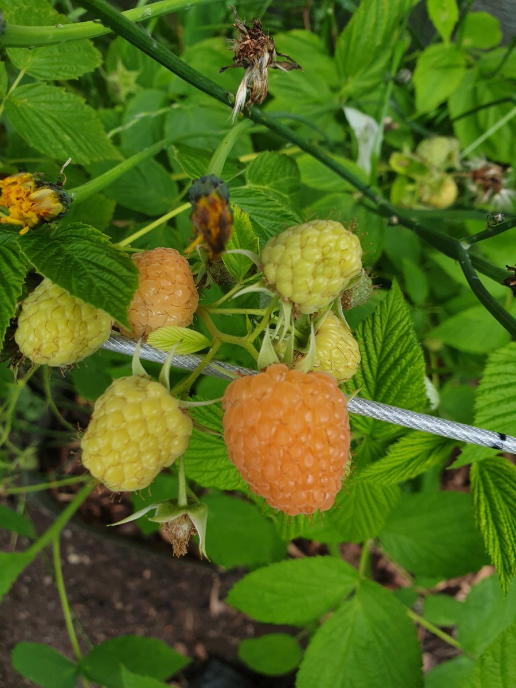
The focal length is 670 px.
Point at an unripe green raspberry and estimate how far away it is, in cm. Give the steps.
Position in the image: (134, 434)
Opposite edges: (104, 484), (161, 384)
Apparent size = sqrt((161 - 104)^2 + (484 - 384)^2) = 115 px
Physical size: about 2.0 cm
Depth = focal length * physical size / apparent size = 670 * 2.0 / 115 = 11.7 cm
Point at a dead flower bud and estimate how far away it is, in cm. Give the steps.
Position in the image: (254, 62)
Opposite edges: (253, 104), (255, 20)
Apparent size = sqrt((255 - 253)^2 + (104 - 20)^2) = 84 px
Physical size: about 1.7 cm
Depth = focal length * physical size / apparent size = 670 * 1.7 / 84 = 13.6 cm
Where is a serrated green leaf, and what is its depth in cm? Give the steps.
Position in the image: (389, 364)
Opposite edges: (382, 439), (394, 282)
Apparent size = sqrt((394 - 382)^2 + (439 - 282)^2) = 157 px
Physical size: about 3.6 cm
Depth = focal length * physical size / apparent size = 670 * 3.6 / 157 = 15.4 cm
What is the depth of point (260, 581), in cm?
18.9
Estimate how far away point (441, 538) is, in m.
0.191
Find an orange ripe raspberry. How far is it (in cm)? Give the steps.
Position in the image: (288, 436)
Opposite edges: (264, 371), (316, 509)
Apparent size = sqrt((316 - 264)^2 + (509 - 371)^2) = 147 px
Physical size: about 2.5 cm
Depth = focal length * physical size / apparent size = 670 * 2.5 / 147 = 11.4 cm
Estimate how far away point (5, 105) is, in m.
0.166
